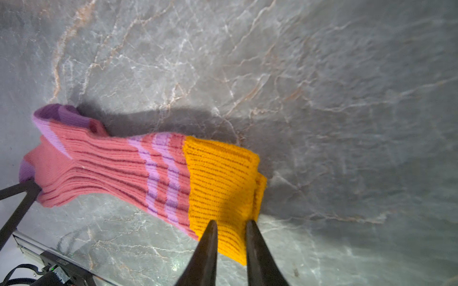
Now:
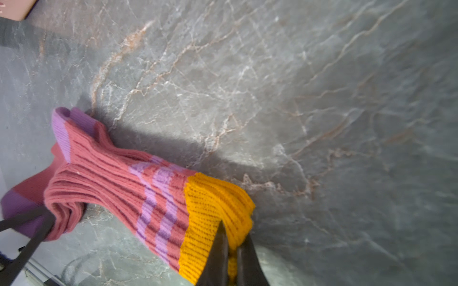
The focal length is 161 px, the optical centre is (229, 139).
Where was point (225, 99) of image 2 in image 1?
[171, 70]
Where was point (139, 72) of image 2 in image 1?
[94, 46]
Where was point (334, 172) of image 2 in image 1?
[254, 127]
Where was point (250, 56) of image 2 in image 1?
[186, 29]
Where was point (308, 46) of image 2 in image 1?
[228, 20]
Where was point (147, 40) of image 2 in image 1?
[98, 14]
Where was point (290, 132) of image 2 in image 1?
[222, 96]
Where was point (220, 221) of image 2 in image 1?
moved
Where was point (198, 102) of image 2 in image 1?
[149, 73]
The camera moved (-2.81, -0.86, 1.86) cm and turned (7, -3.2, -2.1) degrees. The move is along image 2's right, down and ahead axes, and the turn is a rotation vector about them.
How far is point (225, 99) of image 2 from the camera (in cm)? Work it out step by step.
Same point in image 1: (171, 70)
Lens distortion: small, but non-square pixels can throw off triangulation
Depth by eye ≈ 9.1 cm
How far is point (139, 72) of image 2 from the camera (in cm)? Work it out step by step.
Same point in image 1: (94, 46)
Lens distortion: small, but non-square pixels can throw off triangulation
Depth by eye ≈ 11.9 cm
